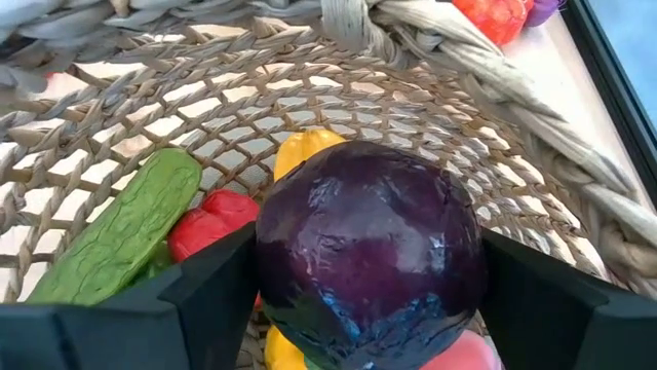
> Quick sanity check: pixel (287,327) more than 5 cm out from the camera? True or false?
True.
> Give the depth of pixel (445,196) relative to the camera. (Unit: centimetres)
8 cm.
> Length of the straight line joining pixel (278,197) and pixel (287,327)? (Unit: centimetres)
3 cm.
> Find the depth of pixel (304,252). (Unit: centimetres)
8 cm.
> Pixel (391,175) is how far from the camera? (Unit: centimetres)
8 cm.
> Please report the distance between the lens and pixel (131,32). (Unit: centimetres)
10 cm.
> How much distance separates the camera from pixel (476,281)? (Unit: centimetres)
8 cm.
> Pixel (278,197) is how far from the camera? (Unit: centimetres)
9 cm.
